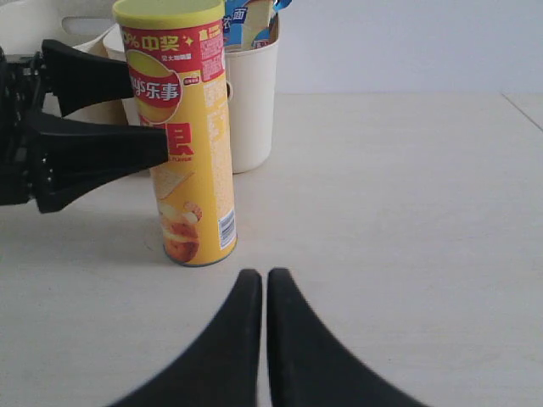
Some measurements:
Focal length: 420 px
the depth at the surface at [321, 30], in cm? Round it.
61 cm
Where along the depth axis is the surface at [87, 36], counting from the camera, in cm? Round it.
61 cm
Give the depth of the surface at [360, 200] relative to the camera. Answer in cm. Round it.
43 cm
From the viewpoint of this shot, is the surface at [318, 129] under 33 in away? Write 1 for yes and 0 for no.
1
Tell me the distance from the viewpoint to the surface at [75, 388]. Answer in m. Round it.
0.28 m
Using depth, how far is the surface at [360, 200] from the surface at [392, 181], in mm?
53 mm
